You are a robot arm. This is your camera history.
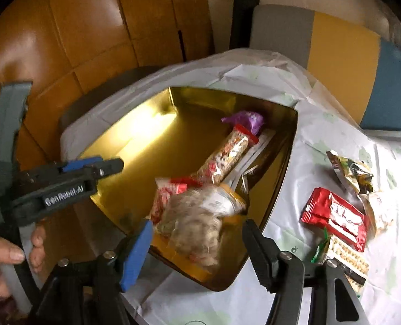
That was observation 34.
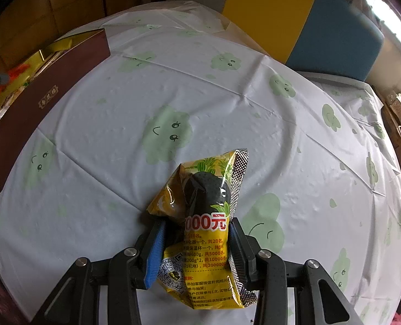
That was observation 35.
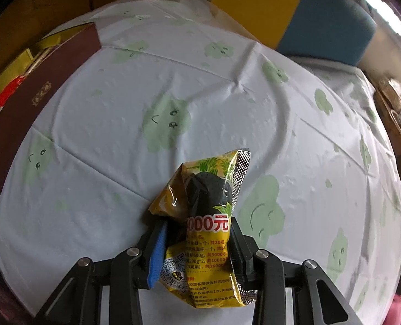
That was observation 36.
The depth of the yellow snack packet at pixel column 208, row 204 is 9.4cm.
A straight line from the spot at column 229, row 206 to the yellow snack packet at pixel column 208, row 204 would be 1.3cm long.
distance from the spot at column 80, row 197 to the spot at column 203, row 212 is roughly 10.3cm
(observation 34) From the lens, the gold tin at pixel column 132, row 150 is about 28.9cm away.
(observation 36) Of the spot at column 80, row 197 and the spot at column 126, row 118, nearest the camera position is the spot at column 80, row 197.
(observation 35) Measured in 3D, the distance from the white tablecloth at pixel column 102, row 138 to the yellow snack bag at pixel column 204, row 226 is 12.4cm.
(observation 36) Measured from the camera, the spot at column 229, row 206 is 9.8cm away.
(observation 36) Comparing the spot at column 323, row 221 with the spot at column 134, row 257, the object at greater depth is the spot at column 323, row 221.
